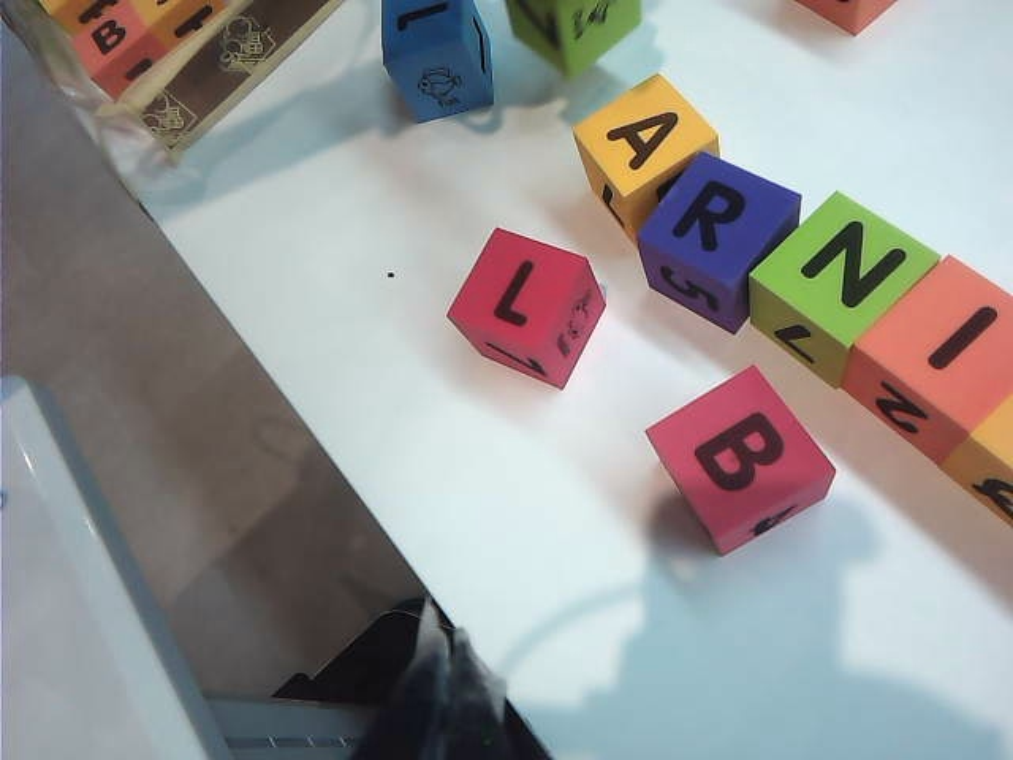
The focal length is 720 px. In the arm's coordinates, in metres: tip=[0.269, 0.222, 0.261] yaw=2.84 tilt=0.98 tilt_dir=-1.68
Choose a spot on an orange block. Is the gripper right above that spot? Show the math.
Orange block: pixel (929, 368)
Spot straight below the gripper: (655, 681)
Error right in the image: about 0.112 m
Error up in the image: about 0.108 m
Image right, in the arm's axes = (cos(yaw), sin(yaw)) = (cos(2.84), sin(2.84)) = (-0.955, 0.297)
Image up, in the arm's axes = (-sin(yaw), cos(yaw)) = (-0.297, -0.955)
Move = error right * image right + error up * image up = 0.112 * (-0.955, 0.297) + 0.108 * (-0.297, -0.955) = (-0.139, -0.070) m
Target = tip + move = (0.269, 0.222) + (-0.139, -0.070) = (0.130, 0.152) m
Length of the move = sqrt((-0.139)^2 + (-0.070)^2) = 0.156 m
Lined up (within 0.02 m)? 0.156 >= 0.02, so no
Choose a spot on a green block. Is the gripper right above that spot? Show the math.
Green block: pixel (839, 273)
Spot straight below the gripper: (655, 681)
Error right in the image: about 0.088 m
Error up in the image: about 0.151 m
Image right, in the arm's axes = (cos(yaw), sin(yaw)) = (cos(2.84), sin(2.84)) = (-0.955, 0.297)
Image up, in the arm's axes = (-sin(yaw), cos(yaw)) = (-0.297, -0.955)
Move = error right * image right + error up * image up = 0.088 * (-0.955, 0.297) + 0.151 * (-0.297, -0.955) = (-0.129, -0.118) m
Target = tip + move = (0.269, 0.222) + (-0.129, -0.118) = (0.140, 0.104) m
Length of the move = sqrt((-0.129)^2 + (-0.118)^2) = 0.175 m
Lined up (within 0.02 m)? 0.175 >= 0.02, so no
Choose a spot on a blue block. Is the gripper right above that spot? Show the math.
Blue block: pixel (722, 217)
Spot straight below the gripper: (655, 681)
Error right in the image: about 0.046 m
Error up in the image: about 0.184 m
Image right, in the arm's axes = (cos(yaw), sin(yaw)) = (cos(2.84), sin(2.84)) = (-0.955, 0.297)
Image up, in the arm's axes = (-sin(yaw), cos(yaw)) = (-0.297, -0.955)
Move = error right * image right + error up * image up = 0.046 * (-0.955, 0.297) + 0.184 * (-0.297, -0.955) = (-0.099, -0.162) m
Target = tip + move = (0.269, 0.222) + (-0.099, -0.162) = (0.170, 0.060) m
Length of the move = sqrt((-0.099)^2 + (-0.162)^2) = 0.190 m
Lined up (within 0.02 m)? 0.190 >= 0.02, so no
